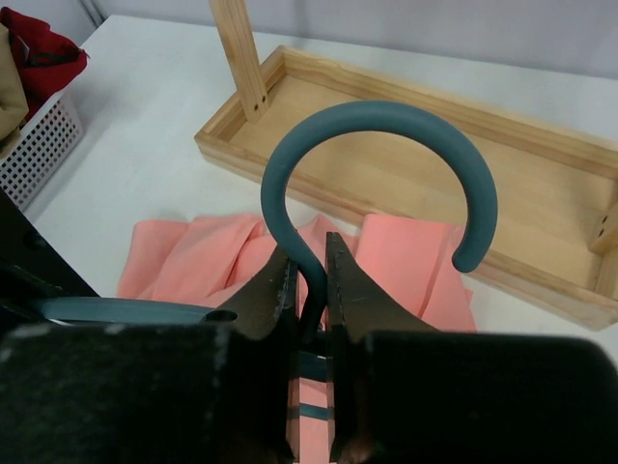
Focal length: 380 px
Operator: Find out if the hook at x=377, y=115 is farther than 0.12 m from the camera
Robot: No
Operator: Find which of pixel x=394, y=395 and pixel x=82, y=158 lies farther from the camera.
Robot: Pixel x=82, y=158
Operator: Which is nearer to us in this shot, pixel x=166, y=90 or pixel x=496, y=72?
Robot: Pixel x=496, y=72
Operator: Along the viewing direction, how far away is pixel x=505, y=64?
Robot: 0.527 m
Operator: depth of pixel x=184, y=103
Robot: 0.589 m
